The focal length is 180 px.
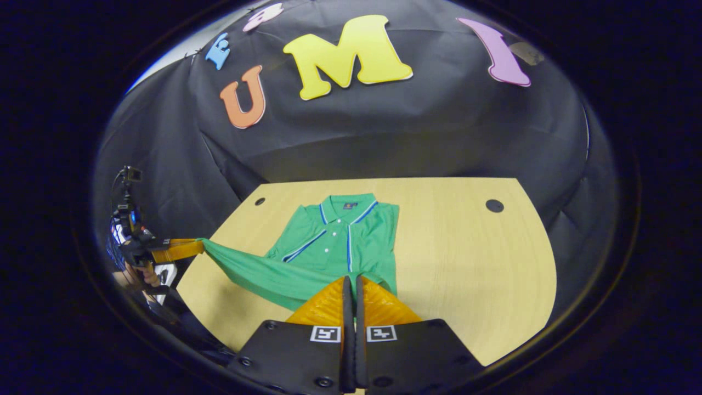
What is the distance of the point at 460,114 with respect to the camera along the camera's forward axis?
1.122 feet

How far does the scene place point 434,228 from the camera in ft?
1.228

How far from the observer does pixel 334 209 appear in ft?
1.701

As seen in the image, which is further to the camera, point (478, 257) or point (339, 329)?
point (478, 257)

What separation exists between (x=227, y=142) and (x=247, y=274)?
82.5 centimetres

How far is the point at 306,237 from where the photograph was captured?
0.445 m

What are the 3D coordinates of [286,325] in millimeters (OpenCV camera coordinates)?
(-32, 69, 61)

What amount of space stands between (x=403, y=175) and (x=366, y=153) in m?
0.147

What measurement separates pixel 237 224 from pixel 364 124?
619 millimetres

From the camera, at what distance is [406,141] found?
0.466 metres

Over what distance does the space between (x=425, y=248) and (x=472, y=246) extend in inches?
4.32

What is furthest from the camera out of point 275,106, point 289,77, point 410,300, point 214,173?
point 214,173

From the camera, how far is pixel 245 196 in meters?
0.924

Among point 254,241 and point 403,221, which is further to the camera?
point 254,241

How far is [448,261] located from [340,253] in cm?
23.7

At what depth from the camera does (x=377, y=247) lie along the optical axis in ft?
1.212

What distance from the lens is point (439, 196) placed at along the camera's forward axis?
0.457 m

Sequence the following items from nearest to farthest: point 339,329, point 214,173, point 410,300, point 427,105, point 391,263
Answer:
point 339,329
point 410,300
point 391,263
point 427,105
point 214,173

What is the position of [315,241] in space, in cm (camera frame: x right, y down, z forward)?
(-9.4, 11.3, 43.1)

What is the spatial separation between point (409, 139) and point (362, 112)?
16.0cm

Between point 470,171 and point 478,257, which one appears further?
point 470,171

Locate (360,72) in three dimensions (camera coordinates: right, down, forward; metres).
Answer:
(0.022, -0.398, 0.351)

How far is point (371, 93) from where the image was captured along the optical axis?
391mm
